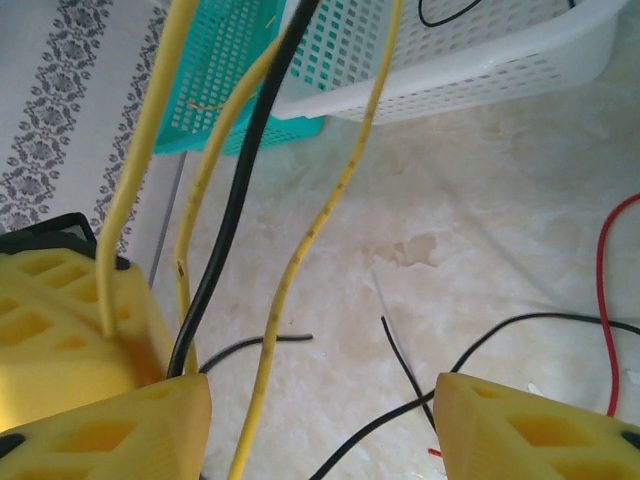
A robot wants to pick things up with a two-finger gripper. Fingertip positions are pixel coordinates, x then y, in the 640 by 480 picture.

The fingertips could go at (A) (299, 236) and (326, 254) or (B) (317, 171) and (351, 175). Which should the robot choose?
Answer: A

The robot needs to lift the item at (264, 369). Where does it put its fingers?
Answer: [[296, 244], [320, 256]]

